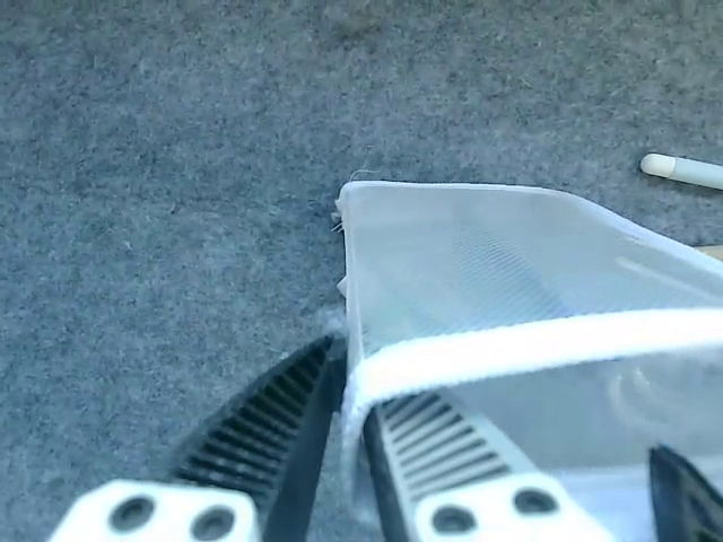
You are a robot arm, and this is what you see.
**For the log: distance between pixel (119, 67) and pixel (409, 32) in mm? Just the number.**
185

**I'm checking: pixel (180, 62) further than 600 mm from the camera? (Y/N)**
N

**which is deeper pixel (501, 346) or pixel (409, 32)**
pixel (409, 32)

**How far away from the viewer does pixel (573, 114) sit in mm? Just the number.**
308

